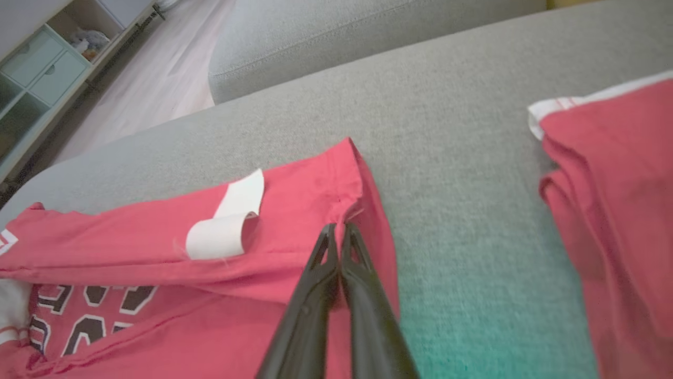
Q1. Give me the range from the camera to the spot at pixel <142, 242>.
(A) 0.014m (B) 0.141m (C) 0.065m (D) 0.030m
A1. (B) 0.141m

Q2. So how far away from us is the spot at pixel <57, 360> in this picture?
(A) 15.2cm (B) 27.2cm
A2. (A) 15.2cm

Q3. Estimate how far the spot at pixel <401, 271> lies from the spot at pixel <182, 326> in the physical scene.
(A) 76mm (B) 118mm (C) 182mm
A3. (B) 118mm

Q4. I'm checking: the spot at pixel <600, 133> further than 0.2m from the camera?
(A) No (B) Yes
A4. (A) No

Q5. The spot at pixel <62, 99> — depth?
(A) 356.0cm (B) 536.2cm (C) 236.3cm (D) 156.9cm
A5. (D) 156.9cm

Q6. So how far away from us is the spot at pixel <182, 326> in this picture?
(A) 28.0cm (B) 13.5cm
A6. (B) 13.5cm

